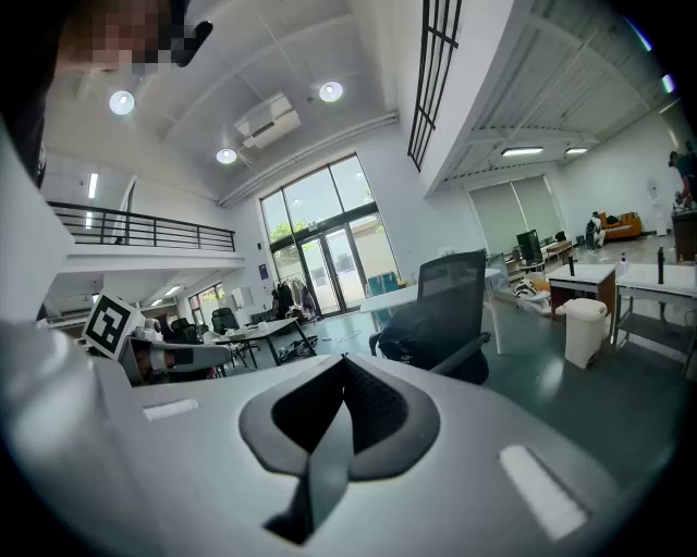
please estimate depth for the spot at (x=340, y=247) 4.46 m
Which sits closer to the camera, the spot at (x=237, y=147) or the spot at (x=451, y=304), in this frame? The spot at (x=451, y=304)
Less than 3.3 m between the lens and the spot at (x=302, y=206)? No
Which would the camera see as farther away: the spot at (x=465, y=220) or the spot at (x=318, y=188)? The spot at (x=318, y=188)
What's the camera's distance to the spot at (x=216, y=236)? 4.28 m
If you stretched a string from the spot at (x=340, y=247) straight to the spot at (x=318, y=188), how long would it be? 1.89 m
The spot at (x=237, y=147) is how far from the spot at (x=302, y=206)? 2.50 m
